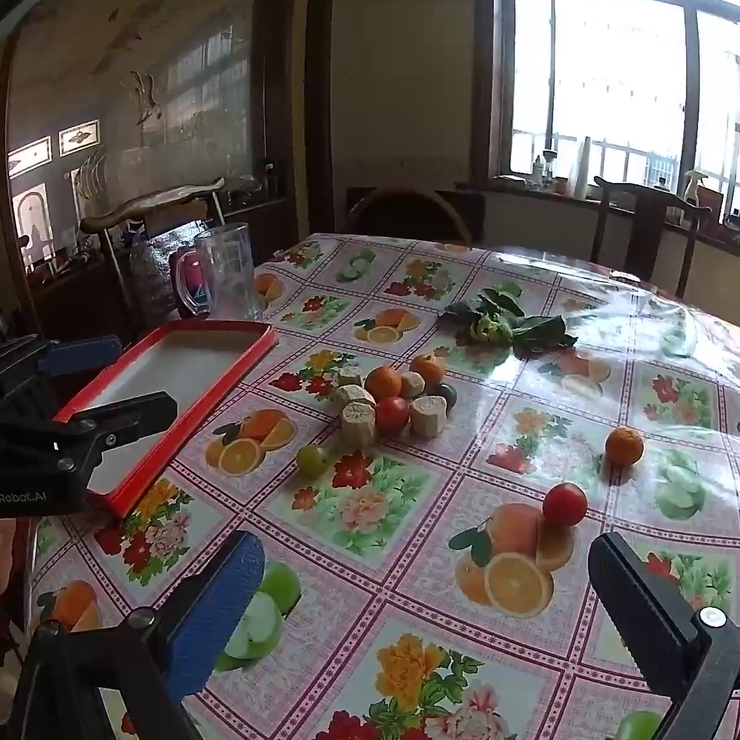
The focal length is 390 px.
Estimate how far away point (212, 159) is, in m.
1.226
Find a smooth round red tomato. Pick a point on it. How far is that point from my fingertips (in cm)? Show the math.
Where the fingertips would meet: pixel (427, 528), depth ~ 12.9 cm
Smooth round red tomato: pixel (564, 507), depth ~ 25.5 cm
Forward = object depth - fingertip depth = 25.5 - 12.9 = 12.6 cm
Right of the fingertips ~ 9.6 cm
Down from the fingertips ~ 2.3 cm
Total distance = sqrt(forward**2 + right**2 + down**2) = sqrt(12.6**2 + 9.6**2 + 2.3**2) = 16.0 cm
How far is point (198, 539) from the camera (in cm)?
24.7
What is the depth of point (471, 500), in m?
0.287
